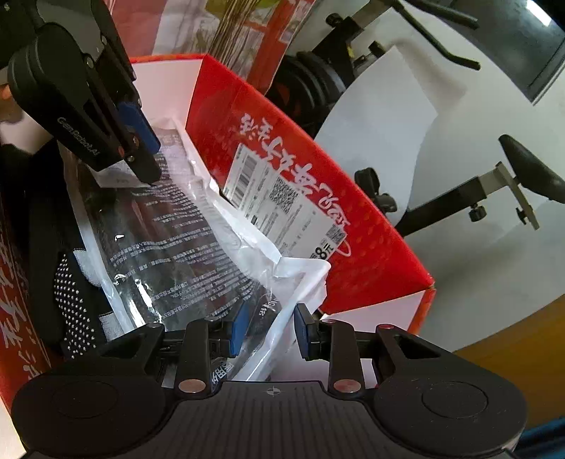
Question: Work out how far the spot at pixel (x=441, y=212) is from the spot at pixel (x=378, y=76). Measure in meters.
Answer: 0.427 meters

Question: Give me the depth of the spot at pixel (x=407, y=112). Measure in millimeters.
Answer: 678 millimeters

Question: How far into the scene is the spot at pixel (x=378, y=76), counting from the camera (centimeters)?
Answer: 59.4 centimeters

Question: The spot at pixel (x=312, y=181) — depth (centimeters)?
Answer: 20.1 centimeters

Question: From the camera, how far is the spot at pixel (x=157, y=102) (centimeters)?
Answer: 22.6 centimeters

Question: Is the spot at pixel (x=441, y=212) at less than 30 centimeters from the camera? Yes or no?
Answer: no

